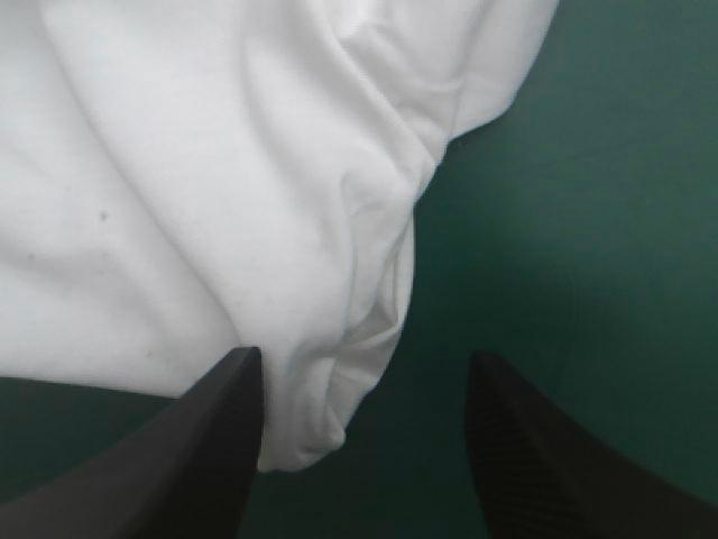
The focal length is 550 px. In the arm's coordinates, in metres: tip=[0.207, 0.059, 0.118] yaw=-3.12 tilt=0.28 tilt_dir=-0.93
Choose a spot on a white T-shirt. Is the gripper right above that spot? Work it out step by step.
White T-shirt: pixel (218, 163)
Going straight down, the gripper lands at: (377, 353)
Error right in the picture ≈ -0.038 m
Error up in the picture ≈ 0.048 m
Picture right, in the arm's axes = (cos(yaw), sin(yaw)) = (cos(-3.12), sin(-3.12)) = (-1.000, -0.022)
Picture up, in the arm's axes = (-sin(yaw), cos(yaw)) = (0.022, -1.000)
Move = error right × picture right + error up × picture up = -0.038 × (-1.000, -0.022) + 0.048 × (0.022, -1.000) = (0.039, -0.047) m
Goal = tip + move = (0.207, 0.059) + (0.039, -0.047) = (0.246, 0.012) m
Length of the move = √(0.039² + (-0.047)²) = 0.061 m
Lined up (within 0.02 m)? 0.061 ≥ 0.02, so no
